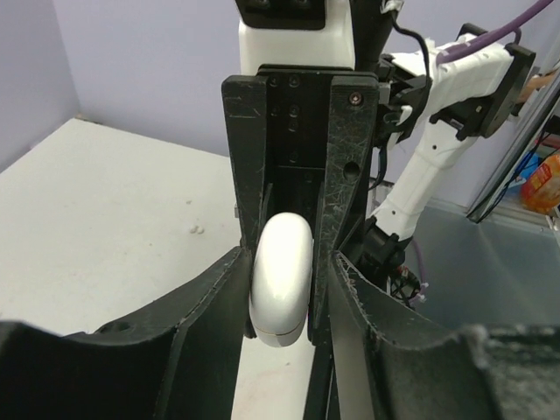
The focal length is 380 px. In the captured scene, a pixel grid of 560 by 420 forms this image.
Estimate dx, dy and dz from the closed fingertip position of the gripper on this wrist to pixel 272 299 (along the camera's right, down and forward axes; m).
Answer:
(-0.006, 0.015, -0.006)

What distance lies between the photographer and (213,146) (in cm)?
98.6

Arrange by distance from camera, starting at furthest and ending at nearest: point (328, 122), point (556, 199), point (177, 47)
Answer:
point (556, 199) > point (177, 47) > point (328, 122)

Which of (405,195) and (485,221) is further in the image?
(485,221)

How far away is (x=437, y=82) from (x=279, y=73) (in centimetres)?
23.0

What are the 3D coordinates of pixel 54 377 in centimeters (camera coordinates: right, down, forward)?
(-2.3, 1.7, 4.0)

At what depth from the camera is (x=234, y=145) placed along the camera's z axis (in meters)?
0.187

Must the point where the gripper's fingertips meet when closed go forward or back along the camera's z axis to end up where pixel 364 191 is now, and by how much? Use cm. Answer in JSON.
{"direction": "forward", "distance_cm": 4.8}

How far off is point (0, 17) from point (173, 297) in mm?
877

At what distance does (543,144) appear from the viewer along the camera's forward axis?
118.8 centimetres

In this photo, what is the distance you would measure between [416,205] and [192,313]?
1.763 ft

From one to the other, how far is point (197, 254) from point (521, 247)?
28.85 inches

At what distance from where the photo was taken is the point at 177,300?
93mm

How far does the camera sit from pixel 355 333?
0.249 feet

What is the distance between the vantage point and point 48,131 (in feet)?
3.015

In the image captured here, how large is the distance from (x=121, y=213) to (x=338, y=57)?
677 millimetres

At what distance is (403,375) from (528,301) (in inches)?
34.21

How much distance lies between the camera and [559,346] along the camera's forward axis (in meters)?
0.031

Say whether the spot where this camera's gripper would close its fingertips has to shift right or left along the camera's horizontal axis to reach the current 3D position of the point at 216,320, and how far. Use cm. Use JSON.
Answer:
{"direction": "left", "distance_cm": 1.9}

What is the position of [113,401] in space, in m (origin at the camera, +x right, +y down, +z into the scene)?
(-0.022, 0.026, 0.052)

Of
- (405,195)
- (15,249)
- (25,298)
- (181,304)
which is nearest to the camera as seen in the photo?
(181,304)

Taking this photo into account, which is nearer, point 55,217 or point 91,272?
point 91,272

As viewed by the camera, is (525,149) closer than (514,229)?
Yes

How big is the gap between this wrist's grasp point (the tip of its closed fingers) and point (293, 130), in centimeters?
7.9

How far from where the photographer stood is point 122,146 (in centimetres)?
91.7

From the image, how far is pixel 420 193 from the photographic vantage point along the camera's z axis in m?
0.558

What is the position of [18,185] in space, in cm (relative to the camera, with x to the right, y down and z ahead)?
(-52.5, -4.8, 78.4)
